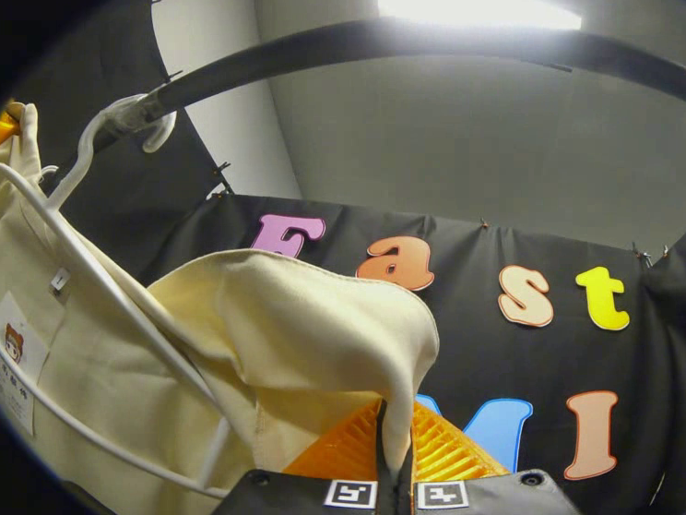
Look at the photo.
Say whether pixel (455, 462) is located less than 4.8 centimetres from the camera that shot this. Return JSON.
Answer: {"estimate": false}
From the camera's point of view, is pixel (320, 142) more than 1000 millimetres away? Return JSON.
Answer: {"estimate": true}
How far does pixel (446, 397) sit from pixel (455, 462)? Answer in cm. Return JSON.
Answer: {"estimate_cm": 54.2}
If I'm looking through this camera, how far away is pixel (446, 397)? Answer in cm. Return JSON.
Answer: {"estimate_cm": 52.7}
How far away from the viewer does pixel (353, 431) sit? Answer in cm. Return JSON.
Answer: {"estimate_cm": 10.3}
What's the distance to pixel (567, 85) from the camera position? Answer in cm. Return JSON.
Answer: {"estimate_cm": 92.0}
